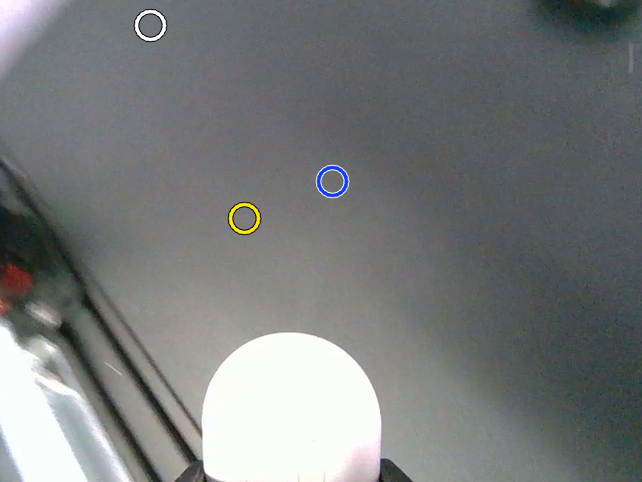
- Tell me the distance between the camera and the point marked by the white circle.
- 15.9 inches
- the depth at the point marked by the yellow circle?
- 12.3 inches
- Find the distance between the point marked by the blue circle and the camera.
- 11.9 inches
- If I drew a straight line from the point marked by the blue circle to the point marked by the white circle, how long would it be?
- 10.2 inches
